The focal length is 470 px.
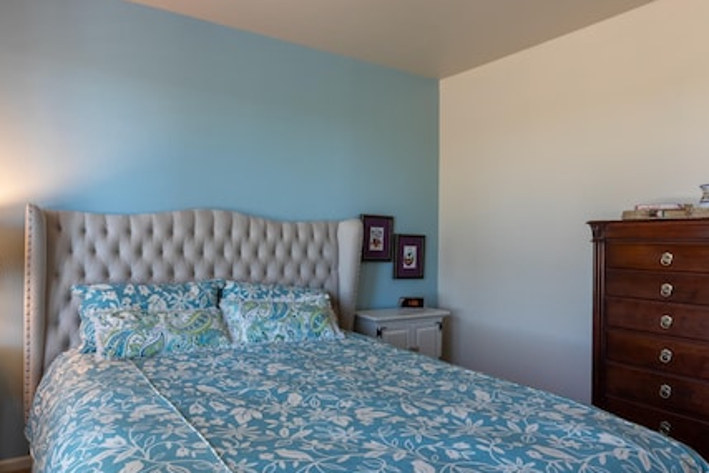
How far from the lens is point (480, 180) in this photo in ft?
12.8

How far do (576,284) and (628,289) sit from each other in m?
0.66

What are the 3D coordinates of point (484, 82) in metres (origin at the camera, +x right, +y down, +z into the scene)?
(0.97, -1.20, 3.88)

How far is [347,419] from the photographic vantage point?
57.7 inches

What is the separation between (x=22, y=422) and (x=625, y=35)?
13.5 feet

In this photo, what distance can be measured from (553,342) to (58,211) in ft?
10.6

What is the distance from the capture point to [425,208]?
4.10 meters

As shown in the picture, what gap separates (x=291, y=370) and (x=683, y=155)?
2.46m

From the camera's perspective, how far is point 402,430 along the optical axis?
138 centimetres

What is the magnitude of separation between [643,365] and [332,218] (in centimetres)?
202

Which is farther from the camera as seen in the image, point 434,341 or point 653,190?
point 434,341

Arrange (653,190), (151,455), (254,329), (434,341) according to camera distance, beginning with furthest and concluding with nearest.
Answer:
1. (434,341)
2. (653,190)
3. (254,329)
4. (151,455)

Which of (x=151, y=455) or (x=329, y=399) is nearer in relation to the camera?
(x=151, y=455)

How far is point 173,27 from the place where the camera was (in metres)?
2.83

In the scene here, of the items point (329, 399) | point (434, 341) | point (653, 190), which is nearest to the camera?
point (329, 399)

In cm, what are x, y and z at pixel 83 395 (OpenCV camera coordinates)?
(-95, 56, 152)

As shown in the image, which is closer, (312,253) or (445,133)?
(312,253)

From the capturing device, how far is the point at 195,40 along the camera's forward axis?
9.54ft

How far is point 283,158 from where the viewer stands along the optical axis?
328cm

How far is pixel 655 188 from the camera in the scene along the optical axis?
298 centimetres

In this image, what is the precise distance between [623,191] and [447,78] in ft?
5.57

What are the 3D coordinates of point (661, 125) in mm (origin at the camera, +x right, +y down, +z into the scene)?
(1715, -629, 2976)

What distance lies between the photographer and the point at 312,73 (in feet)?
11.2
